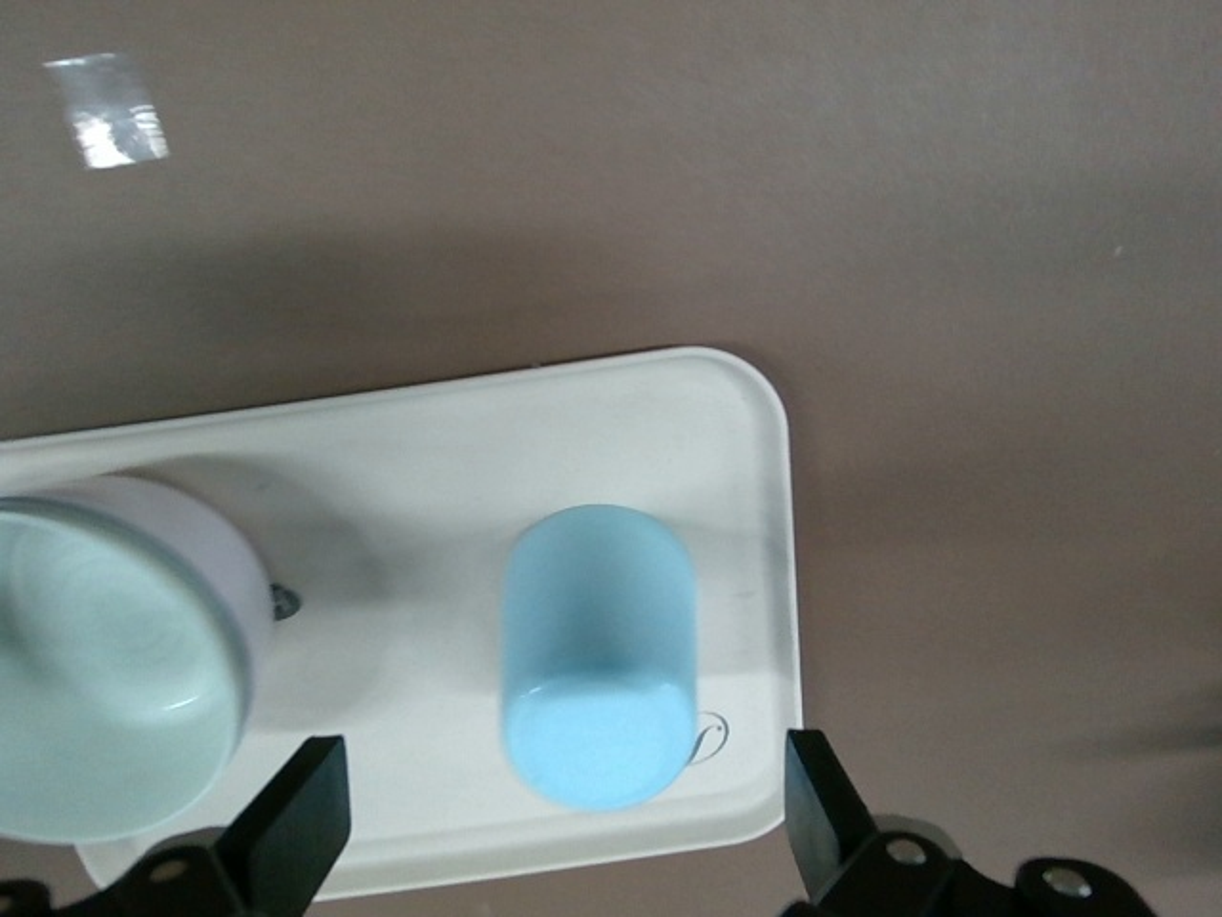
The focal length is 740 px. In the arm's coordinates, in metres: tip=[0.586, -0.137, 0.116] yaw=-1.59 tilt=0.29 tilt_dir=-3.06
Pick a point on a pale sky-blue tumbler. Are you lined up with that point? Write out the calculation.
Pale sky-blue tumbler: at (596, 654)
Where the gripper would land: (574, 630)
Offset right in the picture: about 0.007 m
Offset up in the picture: about -0.001 m
Picture right, in the arm's axes = (cos(yaw), sin(yaw)) = (cos(-1.59), sin(-1.59)) = (-0.019, -1.000)
Picture up, in the arm's axes = (-sin(yaw), cos(yaw)) = (1.000, -0.019)
Move = offset right * picture right + offset up * picture up = 0.007 * (-0.019, -1.000) + (-0.001) * (1.000, -0.019) = (-0.001, -0.007) m
Goal = tip + move = (0.586, -0.137) + (-0.001, -0.007) = (0.585, -0.144) m
Length of the move = sqrt((-0.001)^2 + (-0.007)^2) = 0.007 m
Lined up (within 0.02 m)? 0.007 < 0.02, so yes
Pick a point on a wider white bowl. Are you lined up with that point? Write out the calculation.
Wider white bowl: at (107, 681)
Where the gripper would land: (574, 630)
Offset right in the picture: about -0.177 m
Offset up in the picture: about -0.051 m
Picture right, in the arm's axes = (cos(yaw), sin(yaw)) = (cos(-1.59), sin(-1.59)) = (-0.019, -1.000)
Picture up, in the arm's axes = (-sin(yaw), cos(yaw)) = (1.000, -0.019)
Move = offset right * picture right + offset up * picture up = -0.177 * (-0.019, -1.000) + (-0.051) * (1.000, -0.019) = (-0.048, 0.178) m
Goal = tip + move = (0.586, -0.137) + (-0.048, 0.178) = (0.538, 0.041) m
Length of the move = sqrt((-0.048)^2 + 0.178^2) = 0.184 m
Lined up (within 0.02 m)? 0.184 >= 0.02, so no
